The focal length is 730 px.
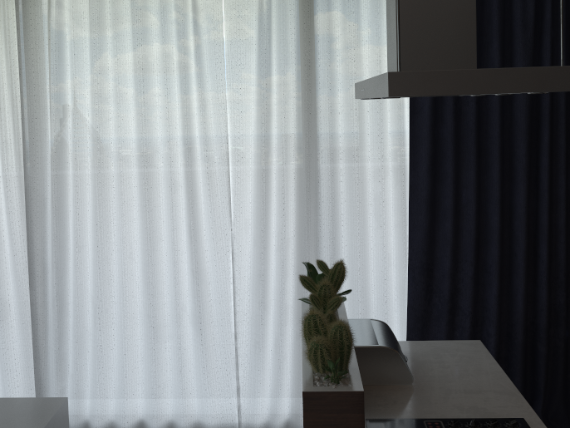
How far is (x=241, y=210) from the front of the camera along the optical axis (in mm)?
3874

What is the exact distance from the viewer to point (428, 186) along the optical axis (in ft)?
12.3

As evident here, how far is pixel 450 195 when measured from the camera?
3.76 m

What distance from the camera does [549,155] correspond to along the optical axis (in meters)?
3.71

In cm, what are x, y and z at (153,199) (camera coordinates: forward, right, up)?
(386, -70, 7)

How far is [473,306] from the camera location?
3.85 meters

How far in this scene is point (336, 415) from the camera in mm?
2178

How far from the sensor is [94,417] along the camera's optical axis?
4044 mm

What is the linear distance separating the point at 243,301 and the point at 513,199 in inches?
59.0

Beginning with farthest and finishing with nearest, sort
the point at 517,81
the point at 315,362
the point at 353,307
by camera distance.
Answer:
1. the point at 353,307
2. the point at 315,362
3. the point at 517,81

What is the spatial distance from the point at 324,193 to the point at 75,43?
1.53 meters

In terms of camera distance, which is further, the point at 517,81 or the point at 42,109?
the point at 42,109

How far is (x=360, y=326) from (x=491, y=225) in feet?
3.89

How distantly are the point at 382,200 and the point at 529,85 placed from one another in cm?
211

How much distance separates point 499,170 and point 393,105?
2.04 ft

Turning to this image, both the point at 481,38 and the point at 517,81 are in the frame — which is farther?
the point at 481,38

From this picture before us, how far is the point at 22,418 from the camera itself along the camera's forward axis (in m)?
3.13

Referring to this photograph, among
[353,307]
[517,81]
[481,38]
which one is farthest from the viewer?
[353,307]

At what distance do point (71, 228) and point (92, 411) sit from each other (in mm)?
1001

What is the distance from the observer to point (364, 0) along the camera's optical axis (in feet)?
12.3

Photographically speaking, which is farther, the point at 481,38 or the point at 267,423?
the point at 267,423

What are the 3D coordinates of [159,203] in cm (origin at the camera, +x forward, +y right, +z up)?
(391, -67, 6)

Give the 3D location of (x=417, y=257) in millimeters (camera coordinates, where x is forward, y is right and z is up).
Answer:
(3830, 678, -218)
